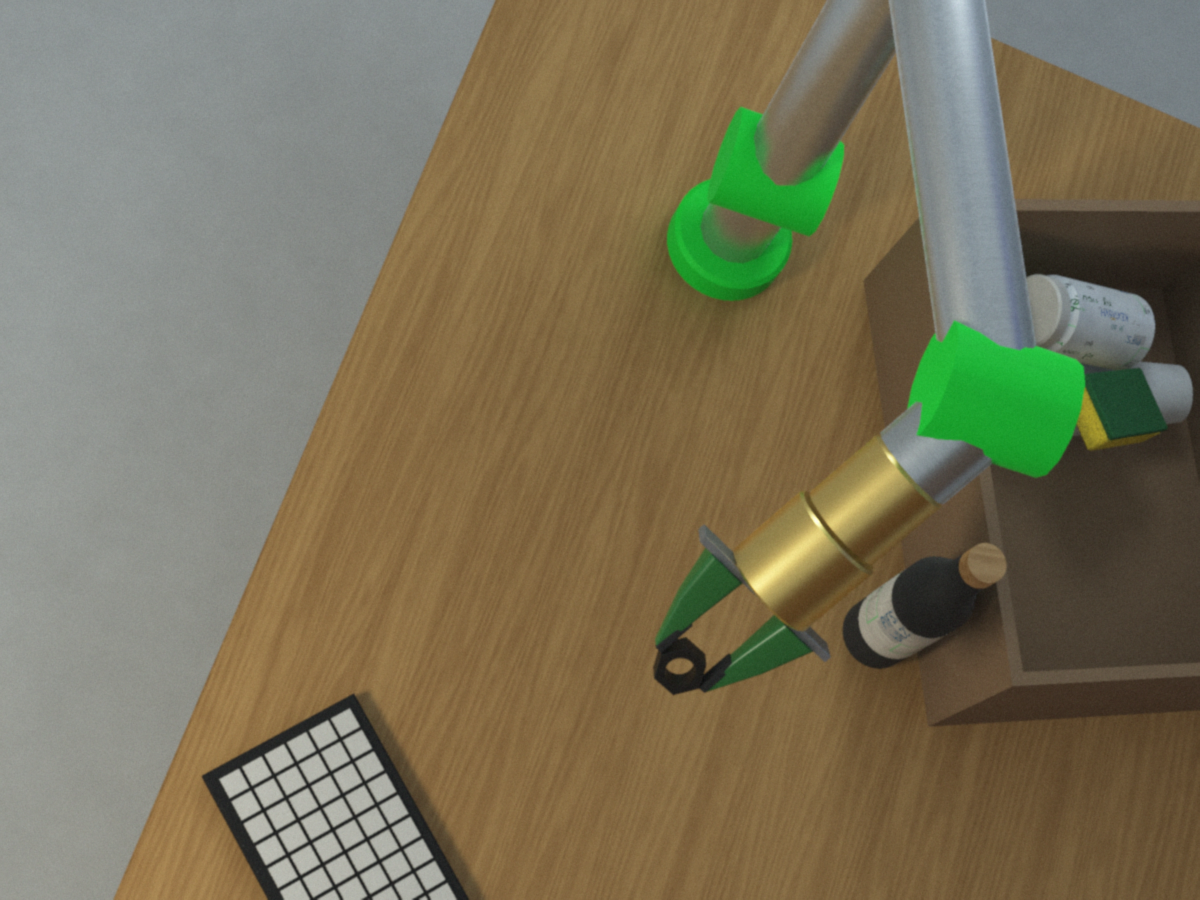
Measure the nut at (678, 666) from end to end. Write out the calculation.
True size ≈ 3.6 cm
Edges: (654, 673), (705, 659)
Size in the image = sqrt((705 - 654)^2 + (673 - 659)^2) = 53 px
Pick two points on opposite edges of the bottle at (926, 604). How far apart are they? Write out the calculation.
True size ≈ 5.8 cm
Edges: (905, 569), (945, 635)
Size in the image = sqrt((945 - 905)^2 + (635 - 569)^2) = 77 px
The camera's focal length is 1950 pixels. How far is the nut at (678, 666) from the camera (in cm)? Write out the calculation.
Distance = focal length * true size / size in the image = 1950 * 3.6 / 53 = 132.5 cm
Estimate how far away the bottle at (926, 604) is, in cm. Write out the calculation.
Distance = focal length * true size / size in the image = 1950 * 5.8 / 77 = 146.9 cm
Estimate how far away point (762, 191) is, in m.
1.547
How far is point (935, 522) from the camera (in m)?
1.596
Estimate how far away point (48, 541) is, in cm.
212.9
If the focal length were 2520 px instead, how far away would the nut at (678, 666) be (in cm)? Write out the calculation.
Distance = focal length * true size / size in the image = 2520 * 3.6 / 53 = 171.2 cm
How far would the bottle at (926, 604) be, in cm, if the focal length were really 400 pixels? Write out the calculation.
Distance = focal length * true size / size in the image = 400 * 5.8 / 77 = 30.1 cm
